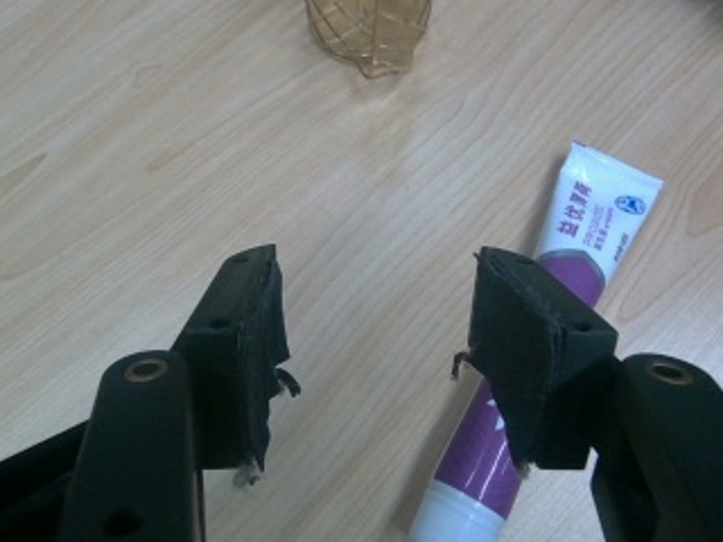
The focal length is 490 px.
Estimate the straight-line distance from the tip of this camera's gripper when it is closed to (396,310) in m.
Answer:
0.114

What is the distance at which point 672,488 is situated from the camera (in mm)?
54

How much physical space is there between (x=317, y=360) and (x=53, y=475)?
0.516ft

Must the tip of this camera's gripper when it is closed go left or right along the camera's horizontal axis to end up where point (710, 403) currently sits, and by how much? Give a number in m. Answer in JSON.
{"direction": "right", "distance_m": 0.042}

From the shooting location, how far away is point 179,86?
0.922ft

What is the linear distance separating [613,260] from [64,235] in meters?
0.263

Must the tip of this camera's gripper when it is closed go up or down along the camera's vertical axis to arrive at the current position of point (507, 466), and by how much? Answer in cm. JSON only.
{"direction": "down", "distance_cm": 6.1}

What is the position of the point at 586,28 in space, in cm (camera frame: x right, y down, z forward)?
(13.1, -14.3, 29.5)

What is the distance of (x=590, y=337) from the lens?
74mm

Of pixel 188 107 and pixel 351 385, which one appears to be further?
pixel 188 107

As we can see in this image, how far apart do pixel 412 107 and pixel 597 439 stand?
228 millimetres

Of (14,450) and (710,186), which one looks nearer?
(14,450)

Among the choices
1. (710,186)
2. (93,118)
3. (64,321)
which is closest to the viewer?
(64,321)

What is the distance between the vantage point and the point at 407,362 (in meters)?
0.218

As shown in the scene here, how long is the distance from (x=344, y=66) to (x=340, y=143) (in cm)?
5.5

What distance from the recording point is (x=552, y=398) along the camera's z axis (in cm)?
7.7

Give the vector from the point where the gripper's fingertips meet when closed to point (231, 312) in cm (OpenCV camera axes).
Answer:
(-2.4, -0.1, -3.5)

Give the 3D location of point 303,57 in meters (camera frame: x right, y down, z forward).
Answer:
(-0.034, -0.126, 0.288)

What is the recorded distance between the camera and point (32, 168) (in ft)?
0.855

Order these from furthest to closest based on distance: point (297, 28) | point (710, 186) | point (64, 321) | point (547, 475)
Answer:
point (297, 28) > point (710, 186) > point (64, 321) > point (547, 475)

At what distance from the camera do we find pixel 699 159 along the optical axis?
10.14 inches

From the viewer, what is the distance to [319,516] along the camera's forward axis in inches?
7.65

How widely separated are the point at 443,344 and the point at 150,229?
15.6 cm

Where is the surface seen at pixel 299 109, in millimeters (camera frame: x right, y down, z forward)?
(-35, -91, 273)

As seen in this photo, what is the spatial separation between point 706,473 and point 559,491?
163 mm

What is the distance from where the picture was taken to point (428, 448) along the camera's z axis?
0.204m
